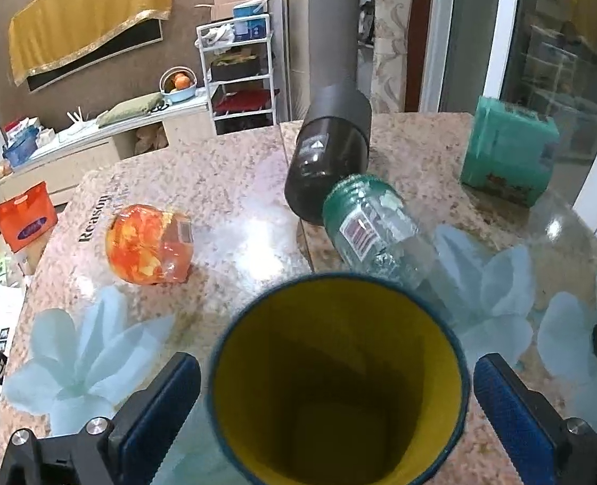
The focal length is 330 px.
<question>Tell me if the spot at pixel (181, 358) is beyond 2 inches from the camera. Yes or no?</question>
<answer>yes</answer>
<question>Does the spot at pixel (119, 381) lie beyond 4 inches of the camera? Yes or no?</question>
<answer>yes</answer>
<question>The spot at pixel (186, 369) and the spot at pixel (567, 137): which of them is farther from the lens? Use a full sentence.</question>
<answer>When the spot at pixel (186, 369) and the spot at pixel (567, 137) are compared by camera distance, the farther is the spot at pixel (567, 137).</answer>
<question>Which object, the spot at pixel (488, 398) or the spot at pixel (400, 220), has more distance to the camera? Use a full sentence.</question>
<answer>Looking at the spot at pixel (488, 398) and the spot at pixel (400, 220), the one further back is the spot at pixel (400, 220).</answer>
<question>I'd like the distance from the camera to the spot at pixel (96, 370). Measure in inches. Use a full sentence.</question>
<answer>The spot at pixel (96, 370) appears at a camera distance of 8.2 inches.</answer>
